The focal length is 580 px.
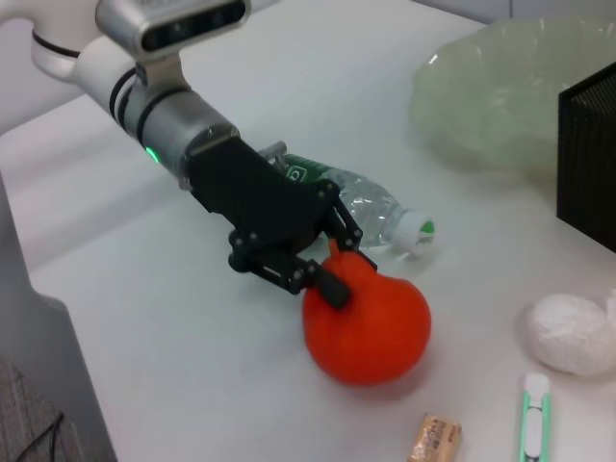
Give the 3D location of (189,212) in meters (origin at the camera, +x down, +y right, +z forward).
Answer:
(-0.021, -0.128, 0.595)

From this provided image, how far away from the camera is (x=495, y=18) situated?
0.718 m

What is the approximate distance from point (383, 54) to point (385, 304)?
1.618 feet

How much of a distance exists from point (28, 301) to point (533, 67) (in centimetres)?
86.5

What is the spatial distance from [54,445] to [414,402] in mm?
1260

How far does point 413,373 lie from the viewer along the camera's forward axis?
0.394m

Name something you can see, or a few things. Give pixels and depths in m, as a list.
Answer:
- orange (370,330): 0.328 m

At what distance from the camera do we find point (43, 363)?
108.8cm

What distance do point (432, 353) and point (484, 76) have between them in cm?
32.5

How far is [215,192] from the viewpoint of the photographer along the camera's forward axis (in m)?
0.374

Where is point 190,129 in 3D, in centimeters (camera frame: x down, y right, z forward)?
(-6.9, -8.4, 39.3)

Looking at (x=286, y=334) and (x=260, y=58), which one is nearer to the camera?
(x=286, y=334)

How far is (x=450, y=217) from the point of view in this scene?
49.6cm

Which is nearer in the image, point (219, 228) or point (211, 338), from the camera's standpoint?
point (211, 338)

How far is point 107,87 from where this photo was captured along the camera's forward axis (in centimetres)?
42.8

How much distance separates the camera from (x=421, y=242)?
442mm

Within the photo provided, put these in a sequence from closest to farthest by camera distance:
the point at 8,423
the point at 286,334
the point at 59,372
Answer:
the point at 286,334, the point at 59,372, the point at 8,423

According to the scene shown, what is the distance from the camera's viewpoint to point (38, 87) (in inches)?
33.22
